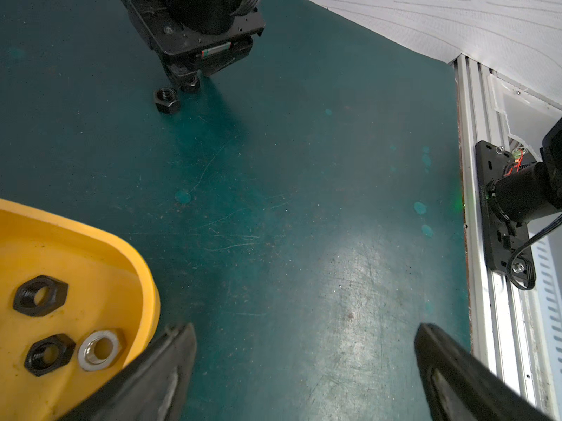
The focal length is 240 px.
gripper move to the silver nut at (101, 350) (L/R, U/D, F/B)	149 mm to the left / 80 mm down / 46 mm forward
remaining stroke from the gripper tips to the yellow box at (81, 233)	59 mm
left or right from the gripper to the yellow box at (81, 233)	Left
wrist-cam vertical offset from the tool axis to the yellow box at (81, 233)	7 mm up
